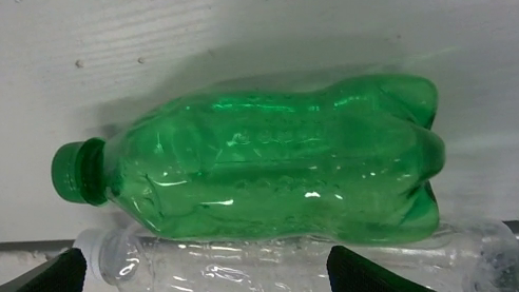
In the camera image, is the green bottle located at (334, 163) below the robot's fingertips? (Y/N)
N.

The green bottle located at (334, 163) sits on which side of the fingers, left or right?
Right for the green bottle located at (334, 163).

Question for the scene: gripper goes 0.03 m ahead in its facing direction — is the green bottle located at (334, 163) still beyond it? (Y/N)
N.

